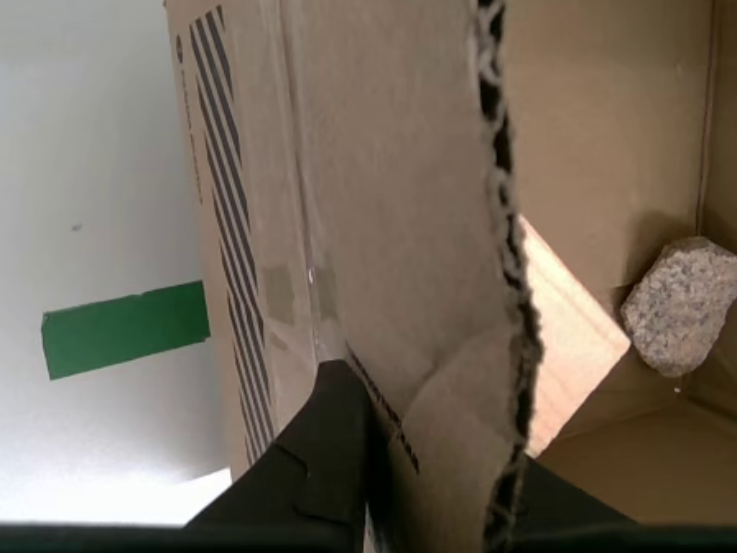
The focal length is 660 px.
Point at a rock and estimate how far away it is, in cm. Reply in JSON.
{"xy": [675, 311], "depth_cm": 29.0}
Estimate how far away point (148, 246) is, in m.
0.219
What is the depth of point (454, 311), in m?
0.066
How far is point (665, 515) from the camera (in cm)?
25.7
